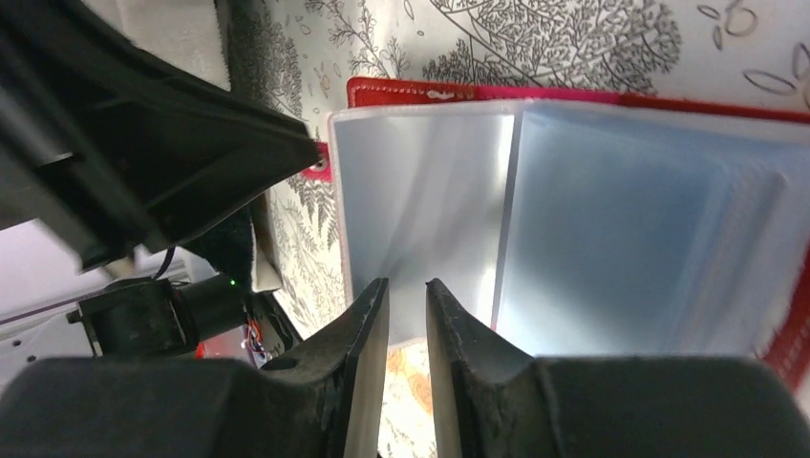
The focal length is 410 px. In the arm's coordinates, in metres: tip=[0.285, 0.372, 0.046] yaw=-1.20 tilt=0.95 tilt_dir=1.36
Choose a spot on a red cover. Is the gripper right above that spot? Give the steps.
Red cover: at (373, 93)
Spot straight below the gripper: (443, 268)
Gap right in the picture ≈ -0.066 m
Gap up in the picture ≈ 0.060 m
Picture right, in the arm's axes = (cos(yaw), sin(yaw)) = (cos(-1.20), sin(-1.20)) = (0.362, -0.932)
Picture up, in the arm's axes = (-sin(yaw), cos(yaw)) = (0.932, 0.362)
Move = gap right * picture right + gap up * picture up = -0.066 * (0.362, -0.932) + 0.060 * (0.932, 0.362) = (0.032, 0.083) m
Target = tip + move = (0.285, 0.372) + (0.032, 0.083) = (0.317, 0.455) m
Length of the move = sqrt(0.032^2 + 0.083^2) = 0.089 m
Lined up (within 0.02 m)? 0.089 >= 0.02, so no
